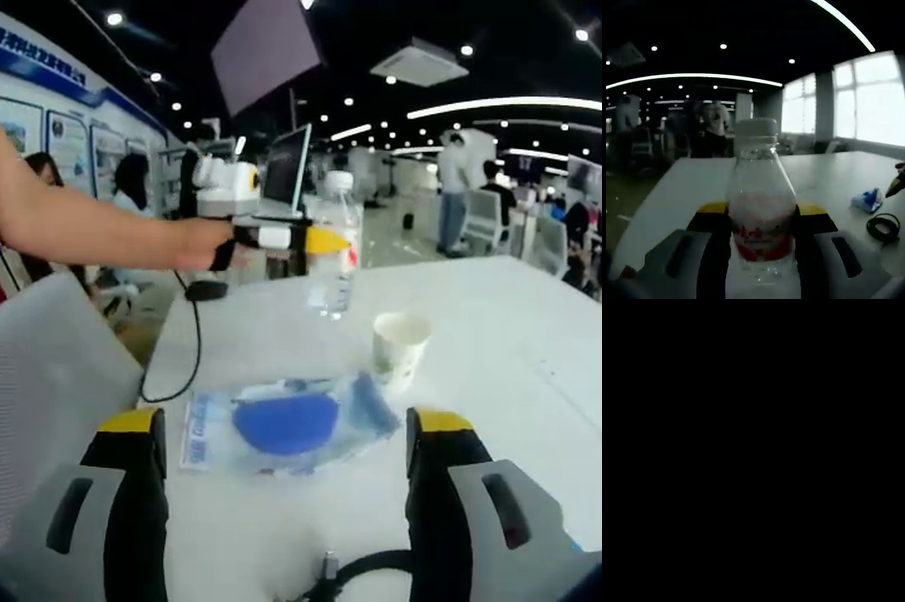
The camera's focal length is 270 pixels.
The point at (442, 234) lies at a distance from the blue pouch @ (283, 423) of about 3560 millimetres.
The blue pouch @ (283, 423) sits 256 millimetres from the camera.
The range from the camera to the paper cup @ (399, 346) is 265 millimetres.
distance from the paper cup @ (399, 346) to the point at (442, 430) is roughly 193 millimetres
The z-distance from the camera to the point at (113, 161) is 2110 millimetres.
